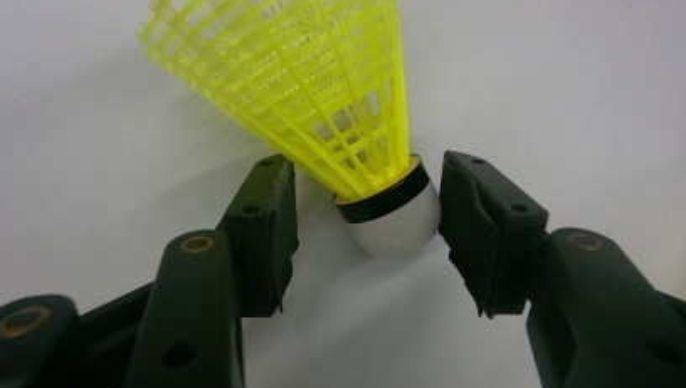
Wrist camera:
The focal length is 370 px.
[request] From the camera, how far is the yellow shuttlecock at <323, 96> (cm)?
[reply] 7.3 cm
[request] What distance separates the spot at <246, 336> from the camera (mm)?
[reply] 108 mm
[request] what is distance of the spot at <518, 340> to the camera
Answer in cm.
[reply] 12.3 cm
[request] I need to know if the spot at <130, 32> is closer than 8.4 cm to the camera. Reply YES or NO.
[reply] NO
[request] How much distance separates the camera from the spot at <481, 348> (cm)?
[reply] 12.0 cm
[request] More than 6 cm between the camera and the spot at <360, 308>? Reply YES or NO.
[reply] YES
